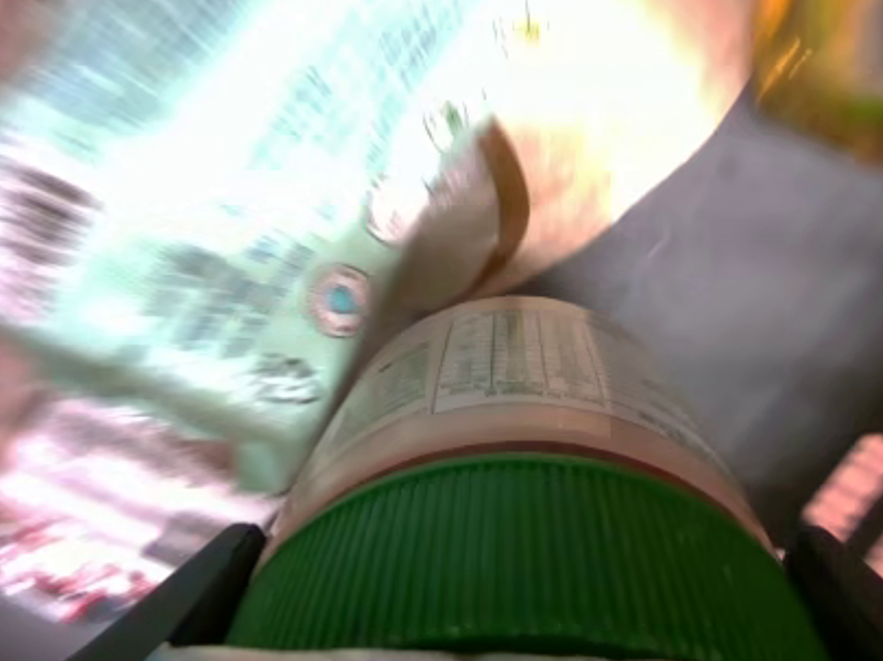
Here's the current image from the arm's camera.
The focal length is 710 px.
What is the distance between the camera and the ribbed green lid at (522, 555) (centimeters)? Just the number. 6.2
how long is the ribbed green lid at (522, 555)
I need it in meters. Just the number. 0.052
